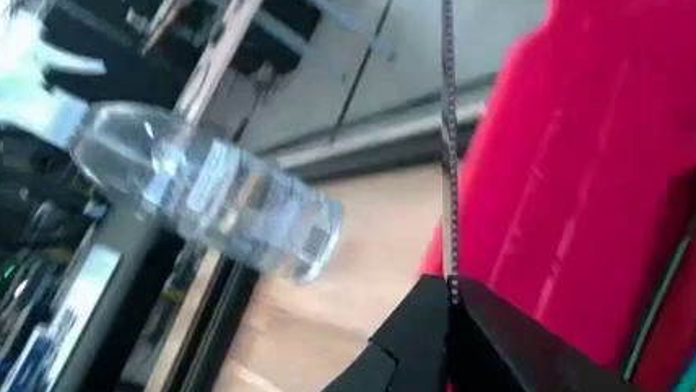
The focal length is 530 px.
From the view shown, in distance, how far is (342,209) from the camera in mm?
447

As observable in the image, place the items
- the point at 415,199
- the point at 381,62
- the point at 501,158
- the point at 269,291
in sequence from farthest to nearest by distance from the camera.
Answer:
the point at 381,62
the point at 269,291
the point at 415,199
the point at 501,158

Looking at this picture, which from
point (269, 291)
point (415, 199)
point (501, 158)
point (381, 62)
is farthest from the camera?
point (381, 62)

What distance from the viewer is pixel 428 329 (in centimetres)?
7.7

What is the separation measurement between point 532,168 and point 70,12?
11.718 feet

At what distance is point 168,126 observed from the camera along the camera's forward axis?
0.39m

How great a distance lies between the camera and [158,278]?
73.9cm

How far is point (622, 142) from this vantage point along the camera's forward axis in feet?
0.68

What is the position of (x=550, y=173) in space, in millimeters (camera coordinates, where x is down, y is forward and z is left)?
(-9, 191, -76)

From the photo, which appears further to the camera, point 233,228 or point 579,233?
point 233,228

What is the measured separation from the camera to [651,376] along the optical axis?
18.6 centimetres

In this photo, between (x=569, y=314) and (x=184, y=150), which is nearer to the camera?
(x=569, y=314)

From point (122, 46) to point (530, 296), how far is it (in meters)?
3.53

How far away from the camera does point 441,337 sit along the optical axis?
0.07 m

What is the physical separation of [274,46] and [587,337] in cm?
344.9

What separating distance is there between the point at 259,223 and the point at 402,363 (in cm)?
33.4

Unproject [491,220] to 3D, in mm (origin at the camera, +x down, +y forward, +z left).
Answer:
(9, 181, -51)

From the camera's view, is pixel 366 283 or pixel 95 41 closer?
pixel 366 283

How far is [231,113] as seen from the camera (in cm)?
368.9

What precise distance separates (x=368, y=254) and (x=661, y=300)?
21.9cm

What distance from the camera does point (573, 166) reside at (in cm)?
19.6

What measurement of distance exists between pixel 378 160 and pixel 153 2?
3.40 m

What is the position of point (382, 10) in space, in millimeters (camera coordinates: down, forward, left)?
(-1026, 2937, -203)
